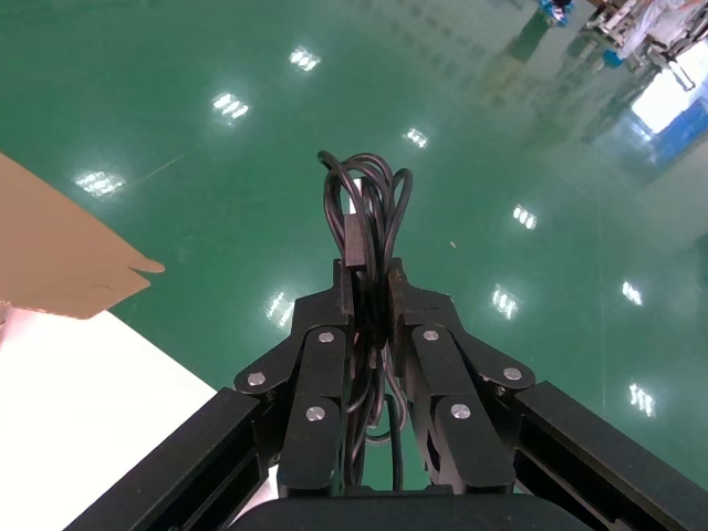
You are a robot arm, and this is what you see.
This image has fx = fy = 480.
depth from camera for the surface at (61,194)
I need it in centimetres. 50.3 centimetres.
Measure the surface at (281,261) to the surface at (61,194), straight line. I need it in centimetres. 25.3 centimetres.
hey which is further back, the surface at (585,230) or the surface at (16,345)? The surface at (585,230).
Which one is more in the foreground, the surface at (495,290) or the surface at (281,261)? The surface at (281,261).
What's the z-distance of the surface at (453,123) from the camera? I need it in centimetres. 117.2 centimetres.
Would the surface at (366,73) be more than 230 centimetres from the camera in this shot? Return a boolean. False
